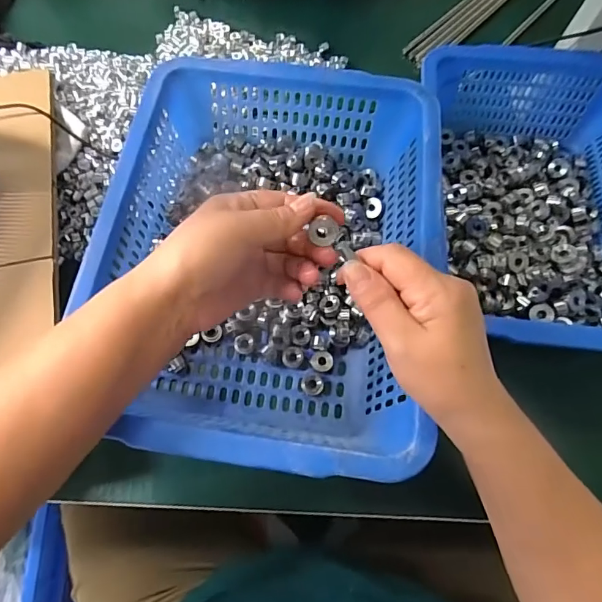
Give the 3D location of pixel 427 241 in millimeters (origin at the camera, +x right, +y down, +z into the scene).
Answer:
(98, -47, 372)

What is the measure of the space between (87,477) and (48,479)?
0.468 feet

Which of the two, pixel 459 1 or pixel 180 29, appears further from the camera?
pixel 459 1

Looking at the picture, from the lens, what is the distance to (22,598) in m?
0.624

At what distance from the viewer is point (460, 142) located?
535 mm

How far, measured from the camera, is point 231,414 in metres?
0.410

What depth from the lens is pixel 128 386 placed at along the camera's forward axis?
27.4cm

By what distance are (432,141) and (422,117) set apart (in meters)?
0.029

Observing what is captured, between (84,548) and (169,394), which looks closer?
(169,394)

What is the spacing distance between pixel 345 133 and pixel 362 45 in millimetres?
222

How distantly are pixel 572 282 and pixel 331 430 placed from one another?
0.852 feet

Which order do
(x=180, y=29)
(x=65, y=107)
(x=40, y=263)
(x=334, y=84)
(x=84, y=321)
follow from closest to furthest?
(x=84, y=321) < (x=40, y=263) < (x=334, y=84) < (x=65, y=107) < (x=180, y=29)

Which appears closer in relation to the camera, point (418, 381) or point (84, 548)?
point (418, 381)

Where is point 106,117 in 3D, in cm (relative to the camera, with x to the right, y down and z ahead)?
(-22.1, -20.8, 50.1)

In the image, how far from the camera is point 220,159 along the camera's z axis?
1.467ft

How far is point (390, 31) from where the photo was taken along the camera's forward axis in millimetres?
630

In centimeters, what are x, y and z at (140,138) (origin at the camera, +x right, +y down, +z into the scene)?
(-14.2, -14.2, 39.0)

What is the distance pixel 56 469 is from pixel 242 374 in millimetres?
195

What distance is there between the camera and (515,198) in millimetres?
465

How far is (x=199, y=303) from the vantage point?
286 mm

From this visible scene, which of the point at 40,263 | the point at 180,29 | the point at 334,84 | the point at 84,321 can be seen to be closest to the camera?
the point at 84,321

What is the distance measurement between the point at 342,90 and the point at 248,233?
241 millimetres

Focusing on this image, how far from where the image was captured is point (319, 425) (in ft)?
1.358
